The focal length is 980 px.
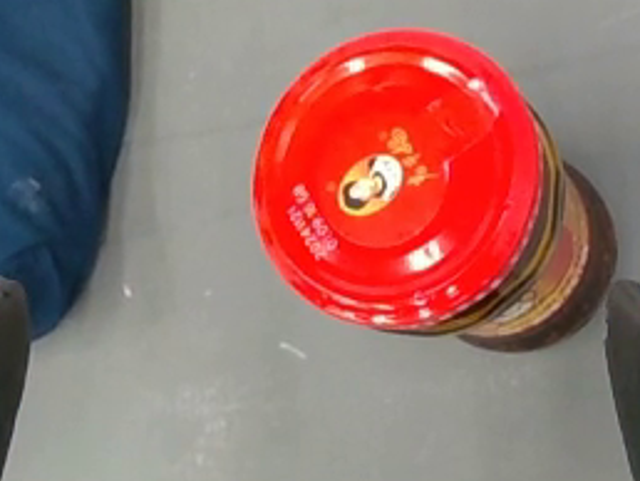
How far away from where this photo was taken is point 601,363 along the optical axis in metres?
0.316

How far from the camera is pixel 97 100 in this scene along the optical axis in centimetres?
39.0

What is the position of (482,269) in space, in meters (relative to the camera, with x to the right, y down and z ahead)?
(0.033, 0.006, 0.200)

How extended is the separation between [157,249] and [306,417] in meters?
0.093

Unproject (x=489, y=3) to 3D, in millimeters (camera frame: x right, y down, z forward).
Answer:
(62, -87, 350)

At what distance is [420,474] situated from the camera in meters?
0.336

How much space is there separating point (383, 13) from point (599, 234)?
0.128m

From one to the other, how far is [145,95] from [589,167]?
0.612 feet

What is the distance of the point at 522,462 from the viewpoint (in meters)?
0.322

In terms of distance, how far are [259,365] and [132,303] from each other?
6.3 centimetres

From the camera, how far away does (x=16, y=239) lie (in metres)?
0.360

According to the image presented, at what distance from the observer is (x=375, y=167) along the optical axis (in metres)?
0.210

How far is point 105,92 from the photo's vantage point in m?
0.393

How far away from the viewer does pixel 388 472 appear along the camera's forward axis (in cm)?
34.1

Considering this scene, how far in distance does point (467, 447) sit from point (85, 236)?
16.8 cm

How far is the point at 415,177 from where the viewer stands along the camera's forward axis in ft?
0.674

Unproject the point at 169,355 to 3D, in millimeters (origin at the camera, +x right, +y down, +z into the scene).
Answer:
(-58, 44, 383)
